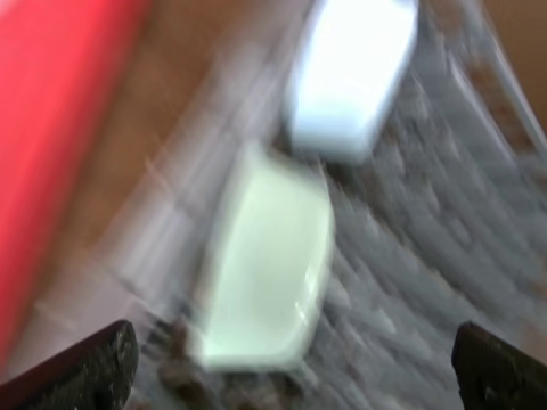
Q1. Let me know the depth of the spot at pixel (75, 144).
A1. 22.6 centimetres

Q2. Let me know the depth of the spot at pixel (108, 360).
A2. 8.3 centimetres

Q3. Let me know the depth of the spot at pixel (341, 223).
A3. 34.1 centimetres

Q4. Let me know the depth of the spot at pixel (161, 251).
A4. 20.7 centimetres

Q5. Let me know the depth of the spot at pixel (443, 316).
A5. 44.1 centimetres

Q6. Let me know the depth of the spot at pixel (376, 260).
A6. 37.2 centimetres

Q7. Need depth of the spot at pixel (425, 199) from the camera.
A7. 40.8 centimetres

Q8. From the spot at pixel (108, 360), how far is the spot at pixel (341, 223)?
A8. 27.7 centimetres

